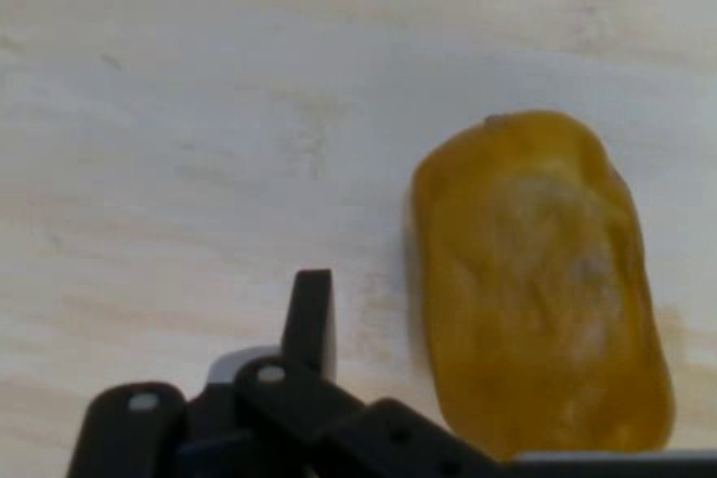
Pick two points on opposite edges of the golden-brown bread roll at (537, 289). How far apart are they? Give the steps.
Actual size ~ 5.1 cm
Edge pixels: (422, 312), (644, 269)
Apparent size = sqrt((644 - 422)**2 + (312 - 269)**2) = 226 px
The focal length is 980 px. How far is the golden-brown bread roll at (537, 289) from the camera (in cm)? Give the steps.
Distance from the camera = focal length * actual size / apparent size = 980 * 5.1 / 226 = 22.1 cm
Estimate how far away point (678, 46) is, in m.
0.27
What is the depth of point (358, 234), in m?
0.28
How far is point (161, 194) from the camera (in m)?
0.28
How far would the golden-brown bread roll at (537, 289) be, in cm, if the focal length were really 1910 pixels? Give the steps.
Distance from the camera = focal length * actual size / apparent size = 1910 * 5.1 / 226 = 43.1 cm
